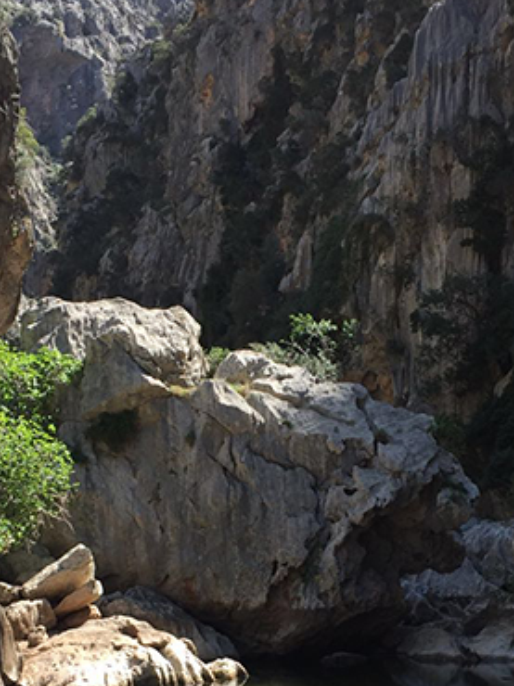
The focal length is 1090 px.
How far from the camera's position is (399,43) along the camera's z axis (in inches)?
2292

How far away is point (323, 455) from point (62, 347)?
7507 millimetres

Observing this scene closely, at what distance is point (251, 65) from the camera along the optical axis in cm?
7551

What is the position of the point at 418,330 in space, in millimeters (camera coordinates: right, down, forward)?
(6994, -467, 47605)

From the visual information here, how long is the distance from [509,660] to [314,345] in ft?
75.0

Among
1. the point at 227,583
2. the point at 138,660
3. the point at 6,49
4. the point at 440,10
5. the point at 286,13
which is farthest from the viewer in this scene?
the point at 286,13

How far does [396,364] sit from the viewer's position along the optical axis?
4996 centimetres

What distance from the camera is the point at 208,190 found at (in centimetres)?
7534

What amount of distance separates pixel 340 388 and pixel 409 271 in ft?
66.9

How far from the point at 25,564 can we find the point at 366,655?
10507 millimetres

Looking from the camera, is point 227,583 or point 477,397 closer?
point 227,583

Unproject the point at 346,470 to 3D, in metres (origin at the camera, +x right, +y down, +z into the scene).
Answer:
(2.34, 3.34, 28.42)

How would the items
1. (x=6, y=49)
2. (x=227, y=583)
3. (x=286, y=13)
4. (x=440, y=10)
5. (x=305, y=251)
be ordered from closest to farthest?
1. (x=227, y=583)
2. (x=6, y=49)
3. (x=440, y=10)
4. (x=305, y=251)
5. (x=286, y=13)

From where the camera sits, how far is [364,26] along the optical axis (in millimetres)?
62878

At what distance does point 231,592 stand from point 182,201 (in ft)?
179

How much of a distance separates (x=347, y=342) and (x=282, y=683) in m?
26.9

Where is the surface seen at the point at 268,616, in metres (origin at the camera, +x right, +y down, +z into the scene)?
(0.29, 7.09, 27.60)

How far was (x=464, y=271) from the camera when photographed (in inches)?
1849

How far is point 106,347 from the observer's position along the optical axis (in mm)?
29215

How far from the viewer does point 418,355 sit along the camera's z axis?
47.3 metres

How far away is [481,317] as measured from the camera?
44878mm

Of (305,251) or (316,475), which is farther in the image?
(305,251)

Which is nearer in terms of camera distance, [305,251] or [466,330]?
[466,330]
